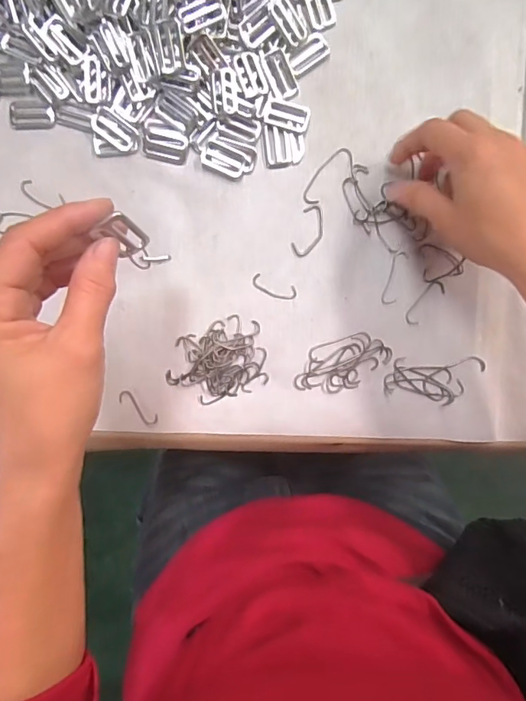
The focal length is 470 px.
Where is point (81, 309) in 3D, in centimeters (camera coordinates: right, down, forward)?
(-8.1, -1.8, 21.0)

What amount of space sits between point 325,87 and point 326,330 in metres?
0.182

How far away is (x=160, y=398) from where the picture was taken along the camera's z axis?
1.209 feet

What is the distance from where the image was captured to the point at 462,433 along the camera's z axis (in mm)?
367

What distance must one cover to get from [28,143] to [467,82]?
0.334 meters

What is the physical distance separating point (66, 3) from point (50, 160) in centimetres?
10.7

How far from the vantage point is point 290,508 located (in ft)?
1.299

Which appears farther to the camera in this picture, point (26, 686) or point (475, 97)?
point (475, 97)

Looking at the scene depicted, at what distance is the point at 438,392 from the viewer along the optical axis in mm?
365

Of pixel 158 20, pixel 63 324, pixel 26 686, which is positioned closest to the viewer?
pixel 63 324

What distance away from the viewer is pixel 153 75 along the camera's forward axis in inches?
13.61

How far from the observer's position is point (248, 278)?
364mm

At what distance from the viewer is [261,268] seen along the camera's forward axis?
14.34 inches

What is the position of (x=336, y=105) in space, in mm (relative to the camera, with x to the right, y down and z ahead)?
(55, -184, 356)

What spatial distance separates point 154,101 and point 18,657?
0.359 metres

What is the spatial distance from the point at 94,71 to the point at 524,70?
31.9 centimetres

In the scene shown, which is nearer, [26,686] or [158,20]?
[26,686]

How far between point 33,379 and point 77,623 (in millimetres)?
166

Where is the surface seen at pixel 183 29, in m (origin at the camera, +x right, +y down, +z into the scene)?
(-0.056, -0.227, 0.334)

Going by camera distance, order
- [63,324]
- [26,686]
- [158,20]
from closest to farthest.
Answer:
[63,324], [26,686], [158,20]

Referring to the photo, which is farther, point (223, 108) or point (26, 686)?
point (223, 108)

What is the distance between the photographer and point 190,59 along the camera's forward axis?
0.341 m

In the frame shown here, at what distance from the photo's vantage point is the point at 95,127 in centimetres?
35.5
